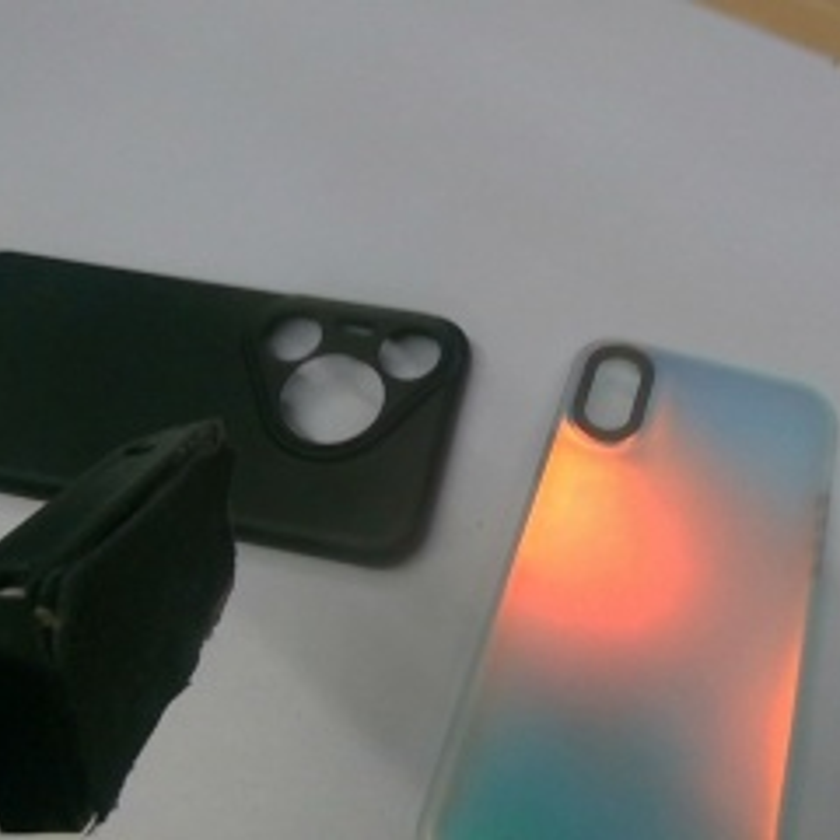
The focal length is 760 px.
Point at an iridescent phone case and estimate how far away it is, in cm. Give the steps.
Location: (621, 740)
Opposite edges: (506, 588), (803, 632)
Size in the image = √((803 − 506)² + (632 − 588)²) = 300 px
True size ≈ 7.4 cm
Depth = focal length × true size / size in the image = 760 × 7.4 / 300 = 18.7 cm
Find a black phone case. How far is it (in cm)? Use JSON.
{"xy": [68, 358], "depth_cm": 22.2}
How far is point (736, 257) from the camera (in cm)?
24.8
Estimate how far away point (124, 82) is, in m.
0.299
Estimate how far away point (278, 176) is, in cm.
27.1
